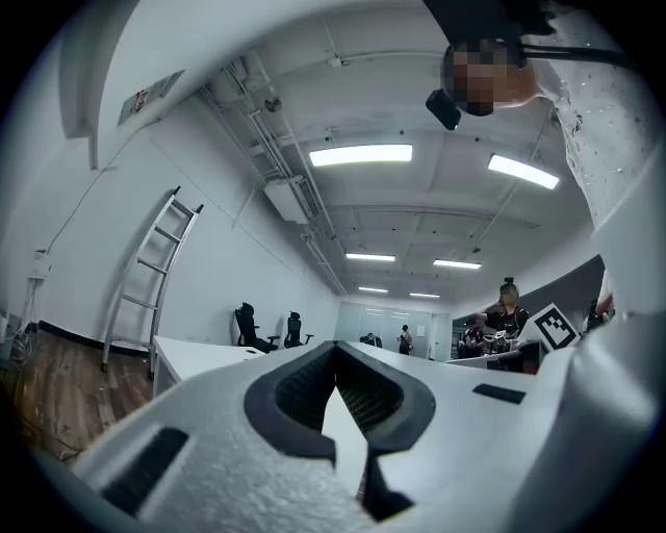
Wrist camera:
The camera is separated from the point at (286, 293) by 3.88 metres.
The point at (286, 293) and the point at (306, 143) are 3.29 metres apart.
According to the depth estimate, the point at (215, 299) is 2.02 metres from the camera.
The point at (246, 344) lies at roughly 2.17 metres from the camera.
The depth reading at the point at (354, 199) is 3.18 metres.
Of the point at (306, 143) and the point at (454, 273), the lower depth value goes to the point at (306, 143).
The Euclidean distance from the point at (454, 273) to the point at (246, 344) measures 7.09 metres.
